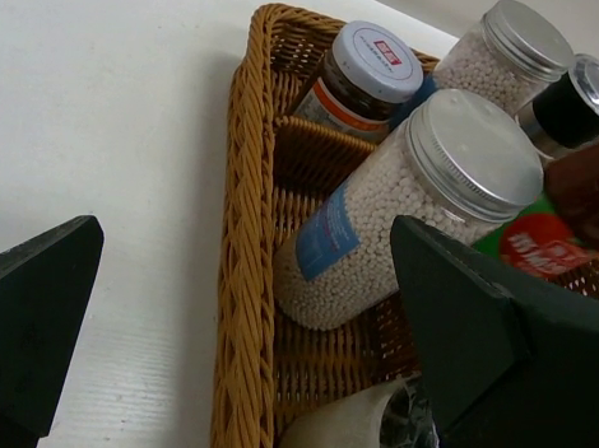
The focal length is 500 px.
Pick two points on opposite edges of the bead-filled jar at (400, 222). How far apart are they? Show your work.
Real size ≈ 15.3 cm
Opposite edges: (294, 319), (513, 120)
Size in the image = √((513 − 294)² + (319 − 120)²) = 296 px
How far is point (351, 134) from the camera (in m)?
0.324
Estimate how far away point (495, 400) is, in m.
0.084
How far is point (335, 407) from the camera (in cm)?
21.5
